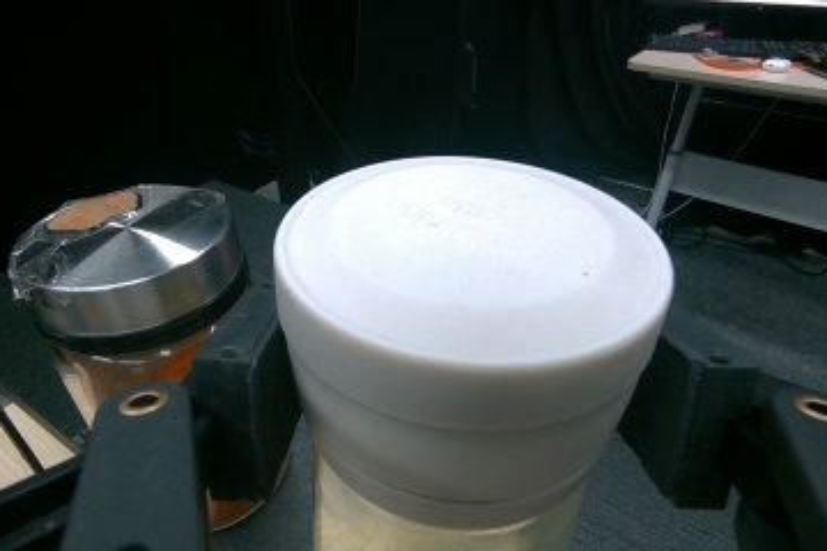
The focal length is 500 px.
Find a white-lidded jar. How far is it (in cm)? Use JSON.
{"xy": [472, 334], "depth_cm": 5.9}
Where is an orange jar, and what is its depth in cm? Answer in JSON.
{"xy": [132, 285], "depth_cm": 11.6}
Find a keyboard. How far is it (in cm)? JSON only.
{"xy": [756, 49], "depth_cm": 140.2}
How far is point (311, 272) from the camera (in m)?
0.07
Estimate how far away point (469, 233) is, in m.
0.07
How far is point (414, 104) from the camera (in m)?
1.62
